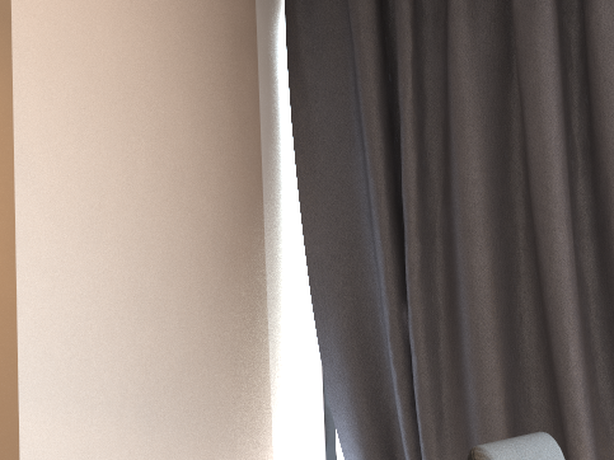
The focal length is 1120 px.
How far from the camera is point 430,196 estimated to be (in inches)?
148

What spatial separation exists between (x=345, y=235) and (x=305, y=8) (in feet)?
2.72

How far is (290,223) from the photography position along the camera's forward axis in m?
3.88

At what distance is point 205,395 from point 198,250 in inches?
16.2

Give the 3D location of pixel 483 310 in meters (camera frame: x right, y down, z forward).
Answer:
(0.56, 0.26, 3.52)

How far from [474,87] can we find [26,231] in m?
1.76

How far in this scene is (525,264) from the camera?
3.62 meters

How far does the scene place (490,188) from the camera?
3.62m

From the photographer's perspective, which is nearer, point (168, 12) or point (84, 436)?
point (84, 436)

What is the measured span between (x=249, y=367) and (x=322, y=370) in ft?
2.09

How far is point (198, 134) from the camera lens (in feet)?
10.7

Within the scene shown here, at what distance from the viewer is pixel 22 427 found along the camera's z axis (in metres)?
2.35

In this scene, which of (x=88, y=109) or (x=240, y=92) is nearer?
(x=88, y=109)

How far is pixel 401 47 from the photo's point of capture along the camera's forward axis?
3776 mm

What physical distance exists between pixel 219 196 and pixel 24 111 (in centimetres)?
97

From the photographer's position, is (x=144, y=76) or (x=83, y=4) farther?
(x=144, y=76)

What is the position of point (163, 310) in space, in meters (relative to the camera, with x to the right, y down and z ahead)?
(-0.38, 0.21, 2.97)

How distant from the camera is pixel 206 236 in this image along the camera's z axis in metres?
3.26

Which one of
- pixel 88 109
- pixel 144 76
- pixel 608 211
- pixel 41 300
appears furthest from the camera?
pixel 608 211

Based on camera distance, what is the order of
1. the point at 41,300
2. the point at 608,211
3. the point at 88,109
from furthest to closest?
1. the point at 608,211
2. the point at 88,109
3. the point at 41,300

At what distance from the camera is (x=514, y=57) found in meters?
3.74

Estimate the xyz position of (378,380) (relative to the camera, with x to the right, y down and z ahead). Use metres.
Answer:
(0.25, 0.52, 3.83)

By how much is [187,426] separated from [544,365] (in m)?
1.19
